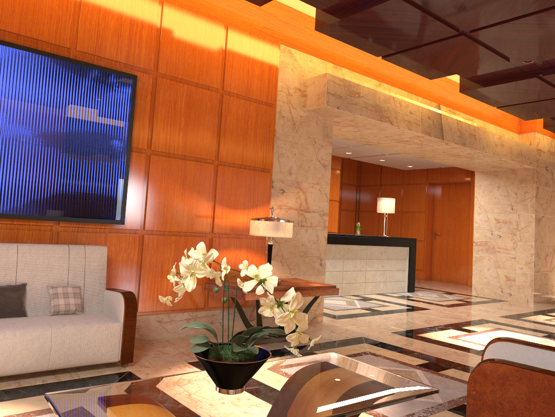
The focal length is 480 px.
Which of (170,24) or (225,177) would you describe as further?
(225,177)

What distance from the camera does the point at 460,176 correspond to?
12564 mm

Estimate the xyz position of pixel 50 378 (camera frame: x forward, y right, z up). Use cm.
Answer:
(349, -165, -138)

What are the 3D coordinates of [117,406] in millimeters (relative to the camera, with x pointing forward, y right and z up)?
(1794, -598, -810)

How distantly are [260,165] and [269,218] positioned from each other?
1014 millimetres

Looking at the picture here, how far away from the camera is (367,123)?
6.80m

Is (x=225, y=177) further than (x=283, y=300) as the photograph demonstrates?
Yes

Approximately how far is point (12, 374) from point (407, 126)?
574 centimetres

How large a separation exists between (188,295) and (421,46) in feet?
12.2

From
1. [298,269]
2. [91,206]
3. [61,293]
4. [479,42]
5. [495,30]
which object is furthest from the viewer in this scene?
[298,269]

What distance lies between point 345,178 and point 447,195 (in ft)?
10.2

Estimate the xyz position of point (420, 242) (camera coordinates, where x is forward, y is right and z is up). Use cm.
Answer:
(1330, 395, -148)

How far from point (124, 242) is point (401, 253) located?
689 cm

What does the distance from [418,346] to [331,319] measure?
4.93 ft

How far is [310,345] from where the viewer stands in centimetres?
185

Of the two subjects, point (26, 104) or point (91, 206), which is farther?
point (91, 206)

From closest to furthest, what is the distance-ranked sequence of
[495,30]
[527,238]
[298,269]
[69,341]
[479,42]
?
1. [69,341]
2. [495,30]
3. [479,42]
4. [298,269]
5. [527,238]

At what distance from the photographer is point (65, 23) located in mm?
4319

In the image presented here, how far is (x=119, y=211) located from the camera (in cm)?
454

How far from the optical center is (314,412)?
6.06ft

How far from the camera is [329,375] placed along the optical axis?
234cm

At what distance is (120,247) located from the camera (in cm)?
459

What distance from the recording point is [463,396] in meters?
3.67
